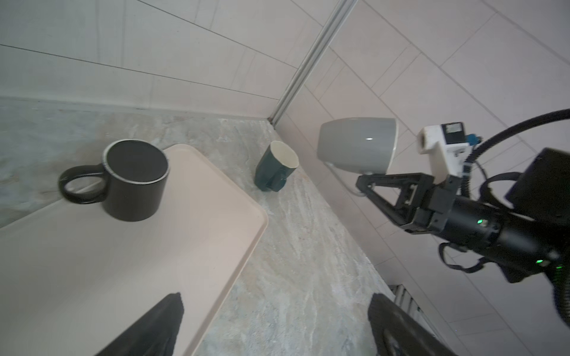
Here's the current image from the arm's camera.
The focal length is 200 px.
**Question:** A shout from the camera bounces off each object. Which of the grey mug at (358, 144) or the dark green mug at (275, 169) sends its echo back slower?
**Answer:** the dark green mug

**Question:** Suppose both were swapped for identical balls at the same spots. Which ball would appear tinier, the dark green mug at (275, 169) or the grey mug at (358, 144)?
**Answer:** the dark green mug

